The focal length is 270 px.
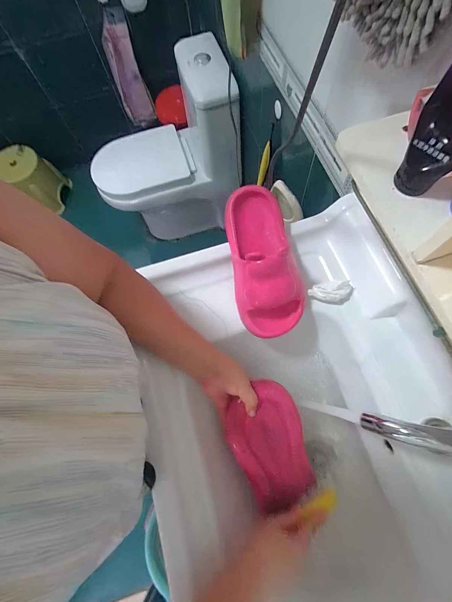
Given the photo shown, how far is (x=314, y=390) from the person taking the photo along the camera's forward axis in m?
0.487

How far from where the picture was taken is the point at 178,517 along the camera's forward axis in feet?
1.193

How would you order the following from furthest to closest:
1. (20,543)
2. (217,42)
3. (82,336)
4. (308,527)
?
(217,42) → (308,527) → (82,336) → (20,543)

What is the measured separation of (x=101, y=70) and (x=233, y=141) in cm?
84.7

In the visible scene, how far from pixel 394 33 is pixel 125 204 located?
123.1cm

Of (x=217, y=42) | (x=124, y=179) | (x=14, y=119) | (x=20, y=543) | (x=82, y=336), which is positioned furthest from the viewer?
(x=14, y=119)

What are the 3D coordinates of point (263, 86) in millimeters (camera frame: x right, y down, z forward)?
(127, -691, 896)

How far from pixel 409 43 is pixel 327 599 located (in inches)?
27.30

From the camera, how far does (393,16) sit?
0.269m

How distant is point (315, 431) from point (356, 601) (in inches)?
8.86

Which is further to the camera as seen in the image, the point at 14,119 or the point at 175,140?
the point at 14,119

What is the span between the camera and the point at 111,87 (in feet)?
5.143

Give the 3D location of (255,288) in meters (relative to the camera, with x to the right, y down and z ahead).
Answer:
(0.047, -0.017, 0.412)

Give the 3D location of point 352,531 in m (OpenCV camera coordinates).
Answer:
(0.207, 0.376, 0.407)

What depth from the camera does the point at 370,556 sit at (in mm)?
381

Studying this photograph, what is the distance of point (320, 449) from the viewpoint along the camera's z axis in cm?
47.5

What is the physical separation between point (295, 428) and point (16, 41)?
192.7cm

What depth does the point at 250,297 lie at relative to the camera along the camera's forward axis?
41.8 cm

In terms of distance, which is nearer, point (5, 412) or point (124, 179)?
point (5, 412)

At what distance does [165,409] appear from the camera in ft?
1.446

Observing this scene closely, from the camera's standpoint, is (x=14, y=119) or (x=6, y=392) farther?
(x=14, y=119)

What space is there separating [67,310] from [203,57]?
1.165m

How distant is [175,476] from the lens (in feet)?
1.308
